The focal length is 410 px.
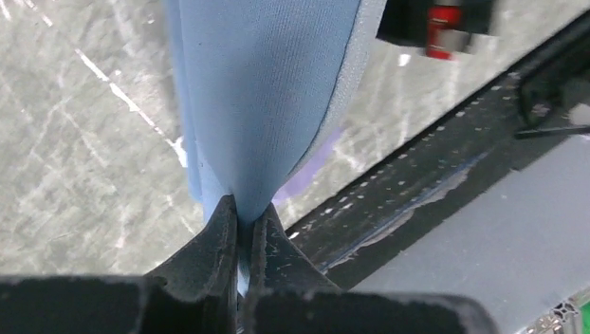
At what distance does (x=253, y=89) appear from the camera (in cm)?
11.0

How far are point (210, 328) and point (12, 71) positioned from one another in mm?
232

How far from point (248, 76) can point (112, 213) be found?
0.735 ft

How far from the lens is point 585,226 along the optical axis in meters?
0.569

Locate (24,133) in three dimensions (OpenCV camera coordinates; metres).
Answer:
(-0.164, -0.020, 0.236)

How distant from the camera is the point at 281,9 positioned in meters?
0.100

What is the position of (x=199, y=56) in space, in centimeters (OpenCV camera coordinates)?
(-2.8, -3.2, 11.6)

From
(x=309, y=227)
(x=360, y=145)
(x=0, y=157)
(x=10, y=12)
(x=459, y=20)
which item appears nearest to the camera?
(x=459, y=20)

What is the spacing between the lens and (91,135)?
252mm

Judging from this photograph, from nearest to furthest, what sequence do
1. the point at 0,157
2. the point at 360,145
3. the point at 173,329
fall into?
1. the point at 173,329
2. the point at 0,157
3. the point at 360,145

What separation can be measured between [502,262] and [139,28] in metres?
0.507

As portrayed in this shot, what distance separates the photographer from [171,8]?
0.750 feet

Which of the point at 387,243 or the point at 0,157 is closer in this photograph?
the point at 0,157

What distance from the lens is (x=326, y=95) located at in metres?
0.108

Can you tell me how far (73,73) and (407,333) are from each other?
0.819ft

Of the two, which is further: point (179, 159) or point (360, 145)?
point (360, 145)

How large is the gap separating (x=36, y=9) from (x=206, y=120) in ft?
0.503

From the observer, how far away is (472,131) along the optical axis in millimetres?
383

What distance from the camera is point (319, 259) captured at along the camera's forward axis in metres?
0.401

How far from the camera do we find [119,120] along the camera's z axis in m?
0.255

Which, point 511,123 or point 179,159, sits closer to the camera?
point 179,159

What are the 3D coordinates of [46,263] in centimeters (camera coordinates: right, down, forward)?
(-18.3, 7.1, 29.1)

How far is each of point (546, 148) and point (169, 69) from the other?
15.22 inches
